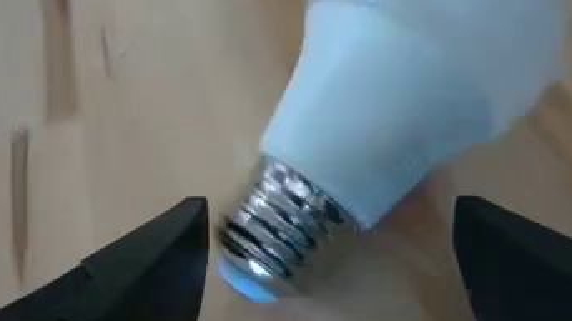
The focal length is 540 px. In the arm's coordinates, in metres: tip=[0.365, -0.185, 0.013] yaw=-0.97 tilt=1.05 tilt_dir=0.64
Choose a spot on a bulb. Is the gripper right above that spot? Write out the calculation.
Bulb: at (431, 62)
Where the gripper would land: (339, 221)
Offset right in the picture: about 0.020 m
Offset up in the picture: about 0.022 m
Picture right, in the arm's axes = (cos(yaw), sin(yaw)) = (cos(-0.97), sin(-0.97)) = (0.565, -0.825)
Picture up, in the arm's axes = (-sin(yaw), cos(yaw)) = (0.825, 0.565)
Move = offset right * picture right + offset up * picture up = 0.020 * (0.565, -0.825) + 0.022 * (0.825, 0.565) = (0.029, -0.004) m
Goal = tip + move = (0.365, -0.185) + (0.029, -0.004) = (0.394, -0.189) m
Length of the move = sqrt(0.029^2 + (-0.004)^2) = 0.029 m
Lined up (within 0.02 m)? 0.029 >= 0.02, so no
